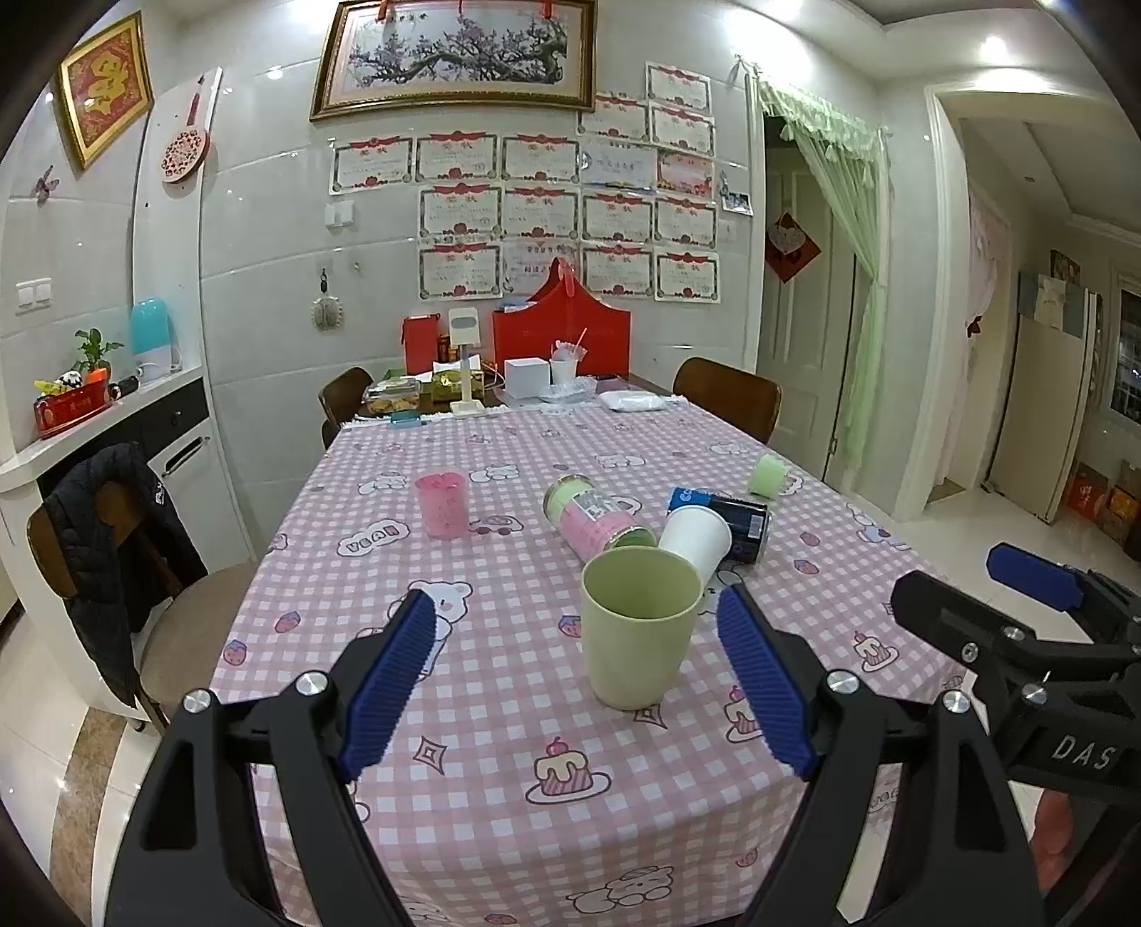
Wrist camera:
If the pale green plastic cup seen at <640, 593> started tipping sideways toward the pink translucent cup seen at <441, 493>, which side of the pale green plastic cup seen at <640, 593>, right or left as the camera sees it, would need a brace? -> left
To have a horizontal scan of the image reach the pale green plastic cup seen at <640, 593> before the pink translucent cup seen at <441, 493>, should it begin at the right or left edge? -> right
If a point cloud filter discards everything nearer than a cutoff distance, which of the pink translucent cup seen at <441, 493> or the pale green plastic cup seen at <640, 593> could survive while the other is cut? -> the pink translucent cup
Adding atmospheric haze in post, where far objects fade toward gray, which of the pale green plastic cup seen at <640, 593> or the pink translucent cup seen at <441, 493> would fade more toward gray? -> the pink translucent cup
